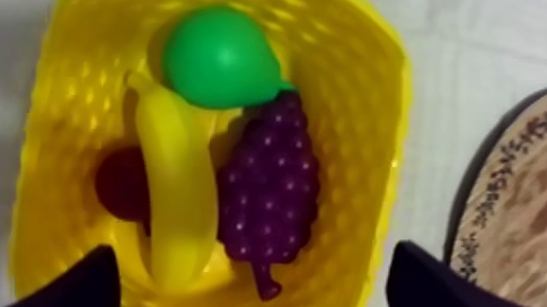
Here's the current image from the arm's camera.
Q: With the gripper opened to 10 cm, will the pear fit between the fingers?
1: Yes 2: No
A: 1
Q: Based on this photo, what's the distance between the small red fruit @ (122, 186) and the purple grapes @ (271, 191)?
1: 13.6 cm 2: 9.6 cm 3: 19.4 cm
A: 2
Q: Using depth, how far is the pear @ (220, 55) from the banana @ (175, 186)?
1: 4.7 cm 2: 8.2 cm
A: 2
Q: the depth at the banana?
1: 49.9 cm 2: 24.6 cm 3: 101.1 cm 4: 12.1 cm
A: 2
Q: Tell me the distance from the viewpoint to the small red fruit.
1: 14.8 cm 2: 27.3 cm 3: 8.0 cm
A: 2
